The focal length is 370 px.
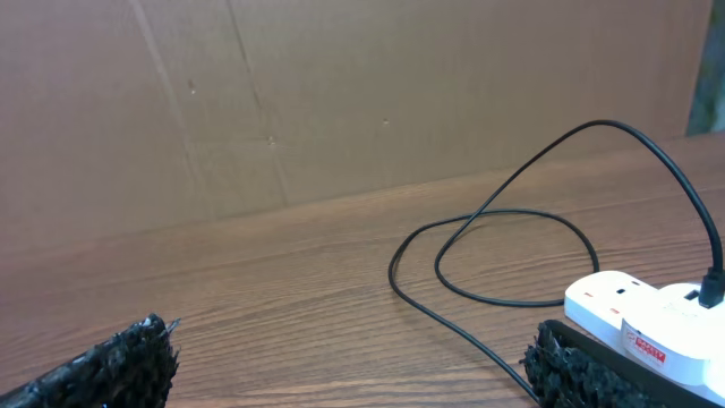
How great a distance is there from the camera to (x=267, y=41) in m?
0.557

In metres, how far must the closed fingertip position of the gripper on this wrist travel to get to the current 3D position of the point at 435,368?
0.234

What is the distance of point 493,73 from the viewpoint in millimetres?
563

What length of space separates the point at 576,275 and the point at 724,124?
473mm

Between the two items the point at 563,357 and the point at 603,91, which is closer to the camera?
the point at 563,357

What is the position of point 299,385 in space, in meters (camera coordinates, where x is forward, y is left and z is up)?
(0.309, 0.050, -0.155)

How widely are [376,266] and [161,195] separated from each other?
0.448 meters

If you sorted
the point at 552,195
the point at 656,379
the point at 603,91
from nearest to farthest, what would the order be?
the point at 656,379, the point at 552,195, the point at 603,91

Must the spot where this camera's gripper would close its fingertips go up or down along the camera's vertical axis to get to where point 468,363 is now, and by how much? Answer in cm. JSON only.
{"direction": "down", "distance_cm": 9.5}

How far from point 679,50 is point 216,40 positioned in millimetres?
691

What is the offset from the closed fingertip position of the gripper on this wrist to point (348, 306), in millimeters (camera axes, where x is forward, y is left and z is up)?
(292, 11, -75)

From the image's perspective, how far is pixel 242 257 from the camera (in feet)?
1.727

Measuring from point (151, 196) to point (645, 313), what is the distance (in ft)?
2.335

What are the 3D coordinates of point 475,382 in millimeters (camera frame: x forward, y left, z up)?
(279, -89, -138)

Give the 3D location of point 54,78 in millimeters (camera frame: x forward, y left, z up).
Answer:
(586, 489, 199)

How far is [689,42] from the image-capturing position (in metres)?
0.534

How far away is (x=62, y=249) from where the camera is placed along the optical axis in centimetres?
69.9

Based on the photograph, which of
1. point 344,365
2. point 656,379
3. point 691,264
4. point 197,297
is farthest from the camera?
point 197,297

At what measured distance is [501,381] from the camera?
27.5 centimetres

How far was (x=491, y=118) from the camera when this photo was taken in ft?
1.941

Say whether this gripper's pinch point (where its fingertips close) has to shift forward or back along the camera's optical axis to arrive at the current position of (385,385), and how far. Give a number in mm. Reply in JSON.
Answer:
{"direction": "forward", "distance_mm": 197}

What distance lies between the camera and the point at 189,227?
668 mm

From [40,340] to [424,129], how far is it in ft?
1.951

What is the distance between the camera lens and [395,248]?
466 mm

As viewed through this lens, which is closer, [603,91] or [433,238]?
[433,238]

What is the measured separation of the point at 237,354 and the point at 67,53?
0.553 meters

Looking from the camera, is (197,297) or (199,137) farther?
(199,137)
